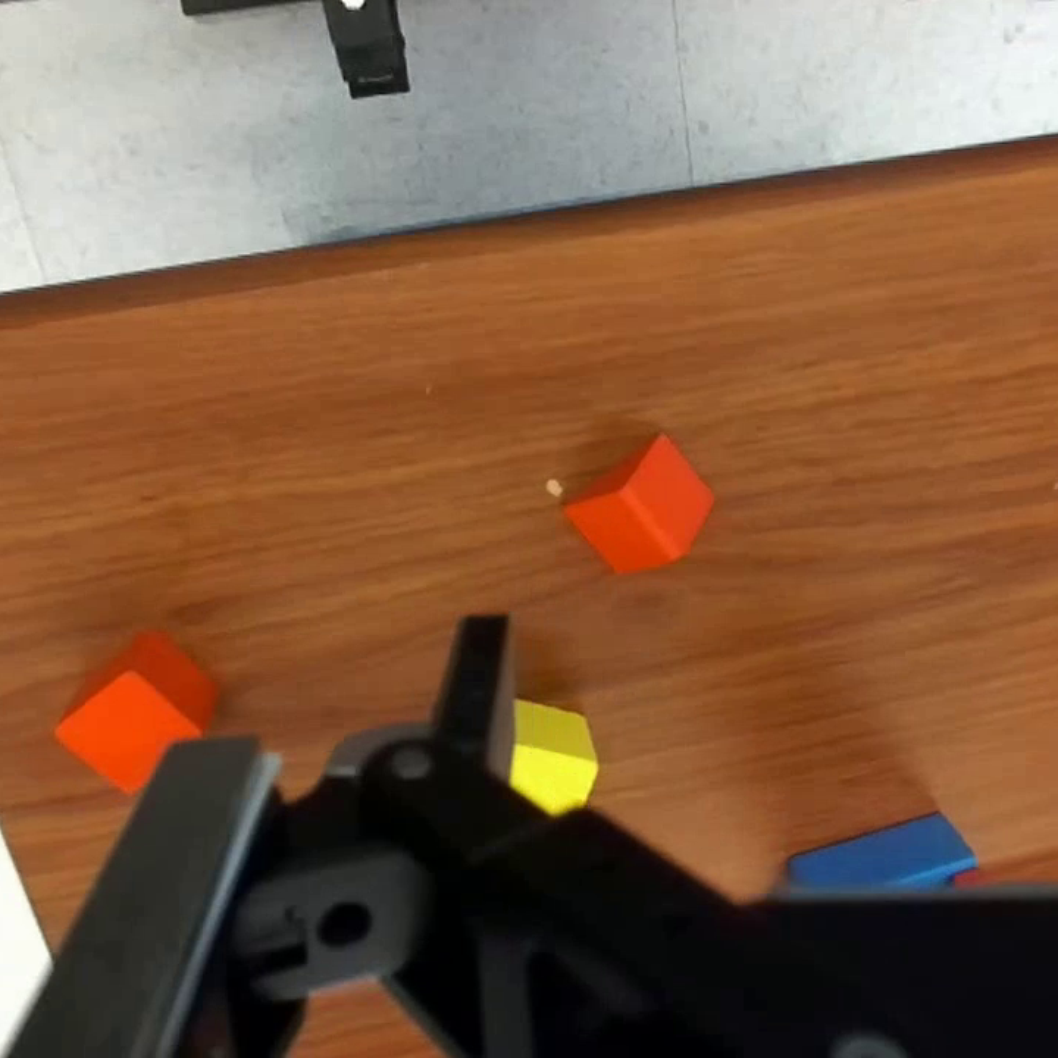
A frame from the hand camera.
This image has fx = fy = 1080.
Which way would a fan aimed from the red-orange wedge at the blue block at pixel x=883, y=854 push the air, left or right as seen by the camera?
right
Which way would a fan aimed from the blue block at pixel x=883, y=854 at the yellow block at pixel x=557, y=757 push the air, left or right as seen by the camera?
left
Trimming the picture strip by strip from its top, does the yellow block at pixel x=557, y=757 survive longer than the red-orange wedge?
yes
